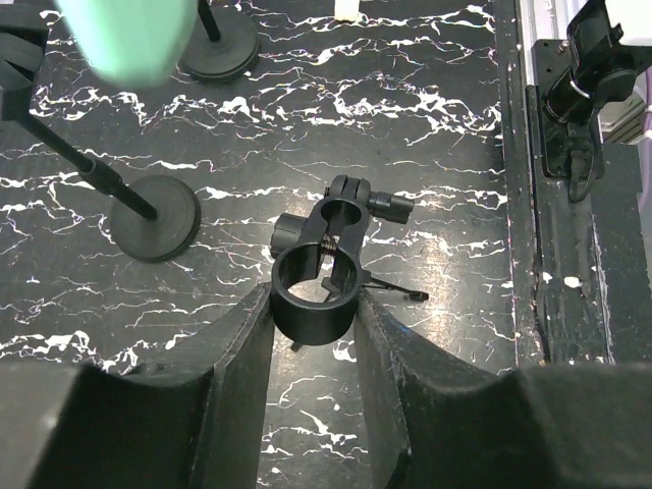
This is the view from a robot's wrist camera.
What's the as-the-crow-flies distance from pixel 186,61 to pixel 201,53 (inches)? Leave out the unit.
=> 0.9
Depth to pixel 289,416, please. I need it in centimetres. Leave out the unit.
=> 43.2
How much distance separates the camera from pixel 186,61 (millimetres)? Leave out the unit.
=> 533
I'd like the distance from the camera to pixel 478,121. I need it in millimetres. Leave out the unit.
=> 512
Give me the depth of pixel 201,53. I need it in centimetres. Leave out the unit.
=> 53.3
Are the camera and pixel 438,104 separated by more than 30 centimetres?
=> yes
